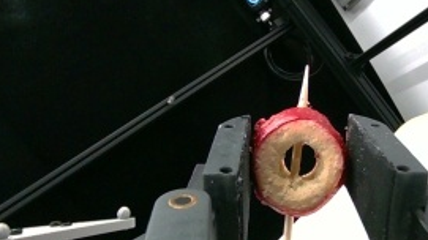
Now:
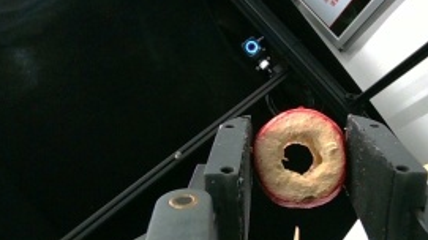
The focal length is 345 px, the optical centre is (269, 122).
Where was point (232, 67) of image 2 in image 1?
[232, 15]
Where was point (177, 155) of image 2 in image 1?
[170, 100]
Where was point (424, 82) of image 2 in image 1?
[426, 48]
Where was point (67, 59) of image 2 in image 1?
out of view
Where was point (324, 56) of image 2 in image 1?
[328, 11]
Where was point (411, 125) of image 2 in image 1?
[408, 91]
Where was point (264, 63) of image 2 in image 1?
[265, 15]
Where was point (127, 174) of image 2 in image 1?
[118, 115]
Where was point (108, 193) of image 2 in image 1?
[98, 132]
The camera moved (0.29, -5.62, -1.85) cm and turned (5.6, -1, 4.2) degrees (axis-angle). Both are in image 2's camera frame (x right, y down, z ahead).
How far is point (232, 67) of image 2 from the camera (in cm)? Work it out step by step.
Match in image 1: (232, 15)
Lens distortion: small
Without the rotation = (232, 15) rotated by (-5.6, 1, -4.2) degrees = (233, 54)
Disparity in y = 54 - 67 = -13 px
Pixels from centre = 54 - 122 = -68 px
Depth = (focal length * move down - pixels from centre * move ahead) / disparity = (345 * (-5.62) - (-68) * (-1.85)) / (-13) = (-1938.9 - 125.8) / (-13) = -2064.7 / (-13) = 158.8 cm
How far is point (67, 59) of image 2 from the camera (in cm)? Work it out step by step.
Match in image 1: out of view, so can't triangulate
Depth by eye ~ 128.7 cm
